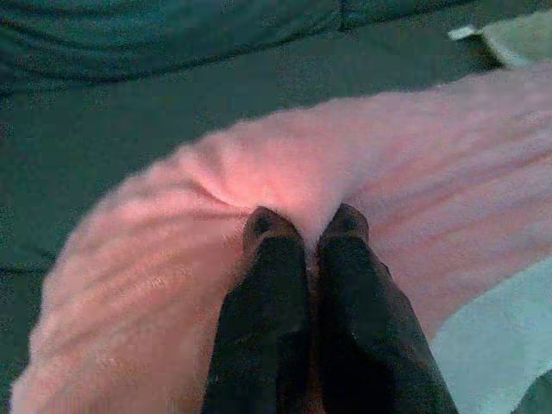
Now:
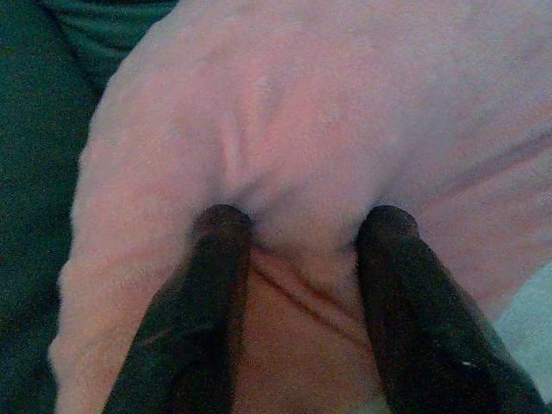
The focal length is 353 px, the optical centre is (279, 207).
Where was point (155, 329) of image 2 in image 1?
on the gripper
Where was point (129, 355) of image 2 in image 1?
on the gripper
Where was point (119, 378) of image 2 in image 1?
on the gripper
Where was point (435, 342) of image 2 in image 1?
on the gripper
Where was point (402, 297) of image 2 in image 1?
on the gripper
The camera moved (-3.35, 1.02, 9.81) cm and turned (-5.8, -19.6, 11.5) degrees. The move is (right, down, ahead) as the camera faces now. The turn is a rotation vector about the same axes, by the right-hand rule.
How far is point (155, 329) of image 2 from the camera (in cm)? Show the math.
In image 1: it moves with the camera, so can't triangulate
Estimated depth: about 6.0 cm
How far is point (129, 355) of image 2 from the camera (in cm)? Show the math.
In image 1: it moves with the camera, so can't triangulate
Estimated depth: about 5.8 cm
